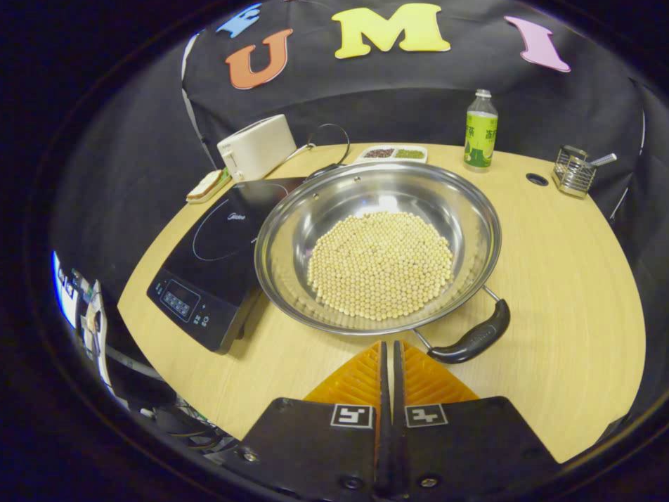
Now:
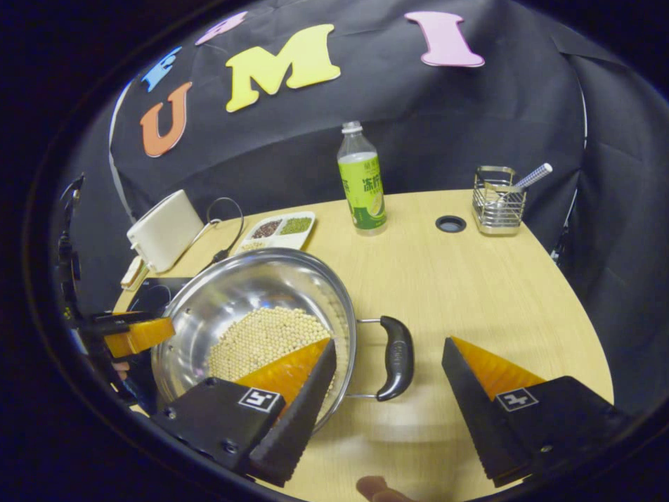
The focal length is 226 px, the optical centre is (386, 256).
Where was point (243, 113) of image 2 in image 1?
[351, 61]
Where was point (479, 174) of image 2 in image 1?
[562, 149]
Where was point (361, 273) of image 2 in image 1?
hidden
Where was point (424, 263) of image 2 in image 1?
[522, 200]
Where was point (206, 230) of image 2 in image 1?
[300, 152]
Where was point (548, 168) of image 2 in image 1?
[614, 157]
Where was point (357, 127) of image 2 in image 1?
[487, 94]
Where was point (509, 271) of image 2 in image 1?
[578, 220]
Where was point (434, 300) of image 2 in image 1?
[533, 223]
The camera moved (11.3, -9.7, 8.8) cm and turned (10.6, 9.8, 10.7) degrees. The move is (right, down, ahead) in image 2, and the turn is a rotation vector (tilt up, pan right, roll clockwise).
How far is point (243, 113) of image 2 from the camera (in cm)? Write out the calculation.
In image 1: (351, 61)
Lens distortion: too large to triangulate
Depth ≈ 41.8 cm
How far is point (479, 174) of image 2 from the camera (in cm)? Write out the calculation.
In image 1: (562, 149)
Lens distortion: too large to triangulate
Depth ≈ 34.8 cm
